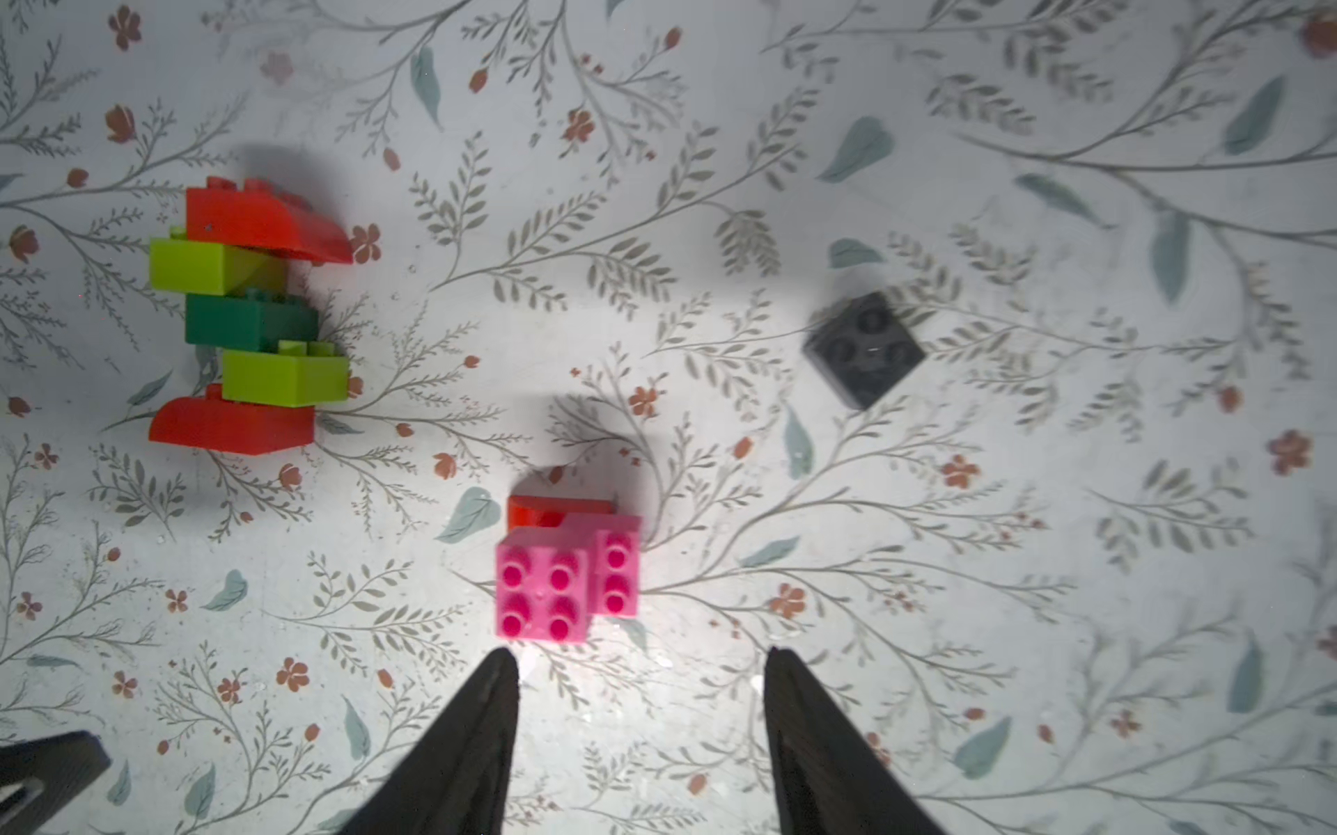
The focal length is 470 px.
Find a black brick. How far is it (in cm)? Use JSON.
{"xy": [864, 347], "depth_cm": 18.4}
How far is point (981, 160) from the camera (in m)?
0.193
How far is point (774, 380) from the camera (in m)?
0.206
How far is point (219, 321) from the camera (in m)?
0.188
